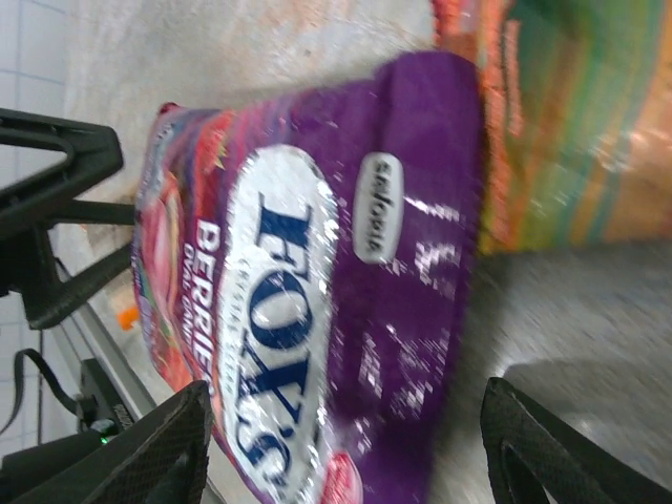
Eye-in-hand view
Question: Need depth of the foil near 315,261 from the camera.
Answer: 9.5 centimeters.

Question: What's the distance to the point at 201,270 from the camera position?
Answer: 12.3 centimeters.

Question: Quick one: how much further out is the point at 5,411 than the point at 404,137?
Answer: 41.9 centimeters.

Question: Tell me how far into the scene the point at 365,71 sits, measured from the camera.
Answer: 12.2 centimeters.

Question: Give me the range from the camera to the point at 287,88.
Answer: 14.9 centimeters.

